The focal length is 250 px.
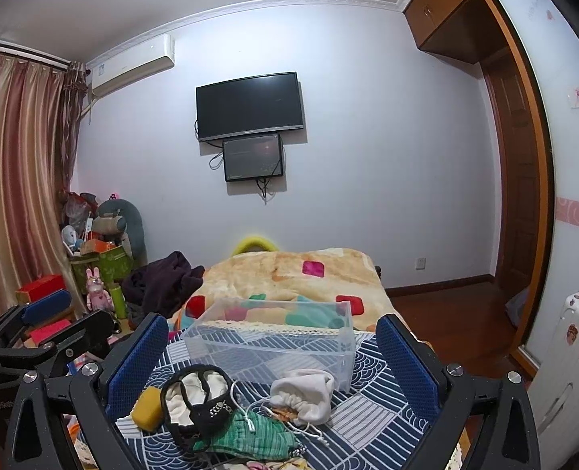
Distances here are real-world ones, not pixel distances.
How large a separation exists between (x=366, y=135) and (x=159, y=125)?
1520 mm

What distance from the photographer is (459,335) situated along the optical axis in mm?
1185

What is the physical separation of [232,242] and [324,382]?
1.565 meters

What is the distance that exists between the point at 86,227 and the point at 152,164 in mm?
716

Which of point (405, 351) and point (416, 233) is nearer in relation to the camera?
point (405, 351)

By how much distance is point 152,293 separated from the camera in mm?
820

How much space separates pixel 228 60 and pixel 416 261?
2.089 metres

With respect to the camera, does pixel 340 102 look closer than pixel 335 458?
No

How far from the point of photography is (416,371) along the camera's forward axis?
0.235ft

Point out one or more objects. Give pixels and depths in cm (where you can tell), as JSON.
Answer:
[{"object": "clear plastic box", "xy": [273, 343]}, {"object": "white drawstring bag", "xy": [303, 393], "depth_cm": 25.2}, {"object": "navy patterned cloth", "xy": [362, 419], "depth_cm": 23.6}, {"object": "green striped pouch", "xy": [253, 431], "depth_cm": 19.2}, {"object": "white suitcase", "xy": [567, 351]}, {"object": "black-and-cream pouch", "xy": [195, 400], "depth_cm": 22.3}]

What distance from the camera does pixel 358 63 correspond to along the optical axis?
1.466m

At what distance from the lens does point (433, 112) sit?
1515 millimetres

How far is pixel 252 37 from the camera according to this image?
1.438 m

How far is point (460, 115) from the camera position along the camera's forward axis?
1.501m

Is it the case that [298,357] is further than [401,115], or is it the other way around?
[401,115]

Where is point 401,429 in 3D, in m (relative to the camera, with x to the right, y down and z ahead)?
(0.142, 0.229, 0.207)

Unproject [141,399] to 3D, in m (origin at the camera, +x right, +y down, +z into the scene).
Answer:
(-0.191, 0.215, 0.228)

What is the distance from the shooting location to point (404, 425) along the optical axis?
0.211 metres
